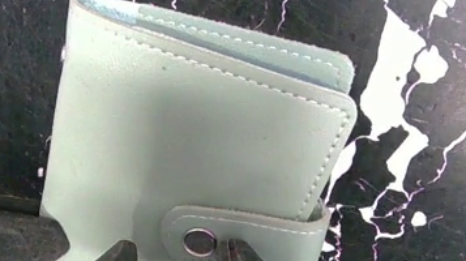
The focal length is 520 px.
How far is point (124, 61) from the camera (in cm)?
12.6
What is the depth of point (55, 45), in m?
0.15
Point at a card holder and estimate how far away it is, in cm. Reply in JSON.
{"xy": [201, 131], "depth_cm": 13.2}
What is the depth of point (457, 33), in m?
0.12
